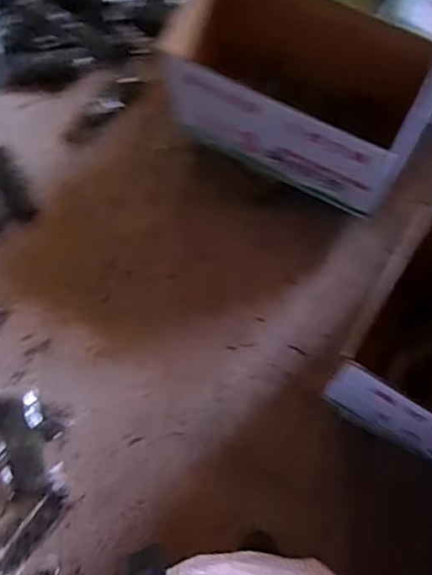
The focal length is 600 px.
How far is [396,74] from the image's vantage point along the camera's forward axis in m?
1.36

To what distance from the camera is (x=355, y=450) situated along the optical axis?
134.8 centimetres

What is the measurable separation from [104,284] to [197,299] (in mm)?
238

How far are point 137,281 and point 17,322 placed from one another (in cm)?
31.2

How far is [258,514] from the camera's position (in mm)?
1326

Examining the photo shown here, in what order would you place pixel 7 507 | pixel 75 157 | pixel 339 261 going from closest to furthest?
pixel 7 507 → pixel 339 261 → pixel 75 157

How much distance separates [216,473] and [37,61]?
117.1 cm

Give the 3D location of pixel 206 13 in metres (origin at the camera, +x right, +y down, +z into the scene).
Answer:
(-0.020, -0.627, 1.419)

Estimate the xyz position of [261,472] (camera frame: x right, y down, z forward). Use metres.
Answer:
(0.104, 0.424, 1.353)

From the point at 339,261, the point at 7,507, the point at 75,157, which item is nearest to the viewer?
the point at 7,507

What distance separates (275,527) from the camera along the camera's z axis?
1317mm

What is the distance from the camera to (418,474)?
1.30 m

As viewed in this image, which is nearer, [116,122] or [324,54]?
[324,54]

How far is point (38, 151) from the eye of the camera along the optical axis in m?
1.62

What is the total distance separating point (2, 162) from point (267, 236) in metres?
0.72

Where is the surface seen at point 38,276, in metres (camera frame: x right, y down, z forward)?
(-0.447, -0.026, 1.539)

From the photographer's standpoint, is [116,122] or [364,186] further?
[116,122]

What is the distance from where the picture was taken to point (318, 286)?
56.98 inches

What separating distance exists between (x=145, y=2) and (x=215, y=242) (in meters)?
0.70

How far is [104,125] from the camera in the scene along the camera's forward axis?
1.63 metres

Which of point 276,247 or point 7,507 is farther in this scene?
point 276,247

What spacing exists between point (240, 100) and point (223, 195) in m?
0.27

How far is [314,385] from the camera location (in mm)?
1385
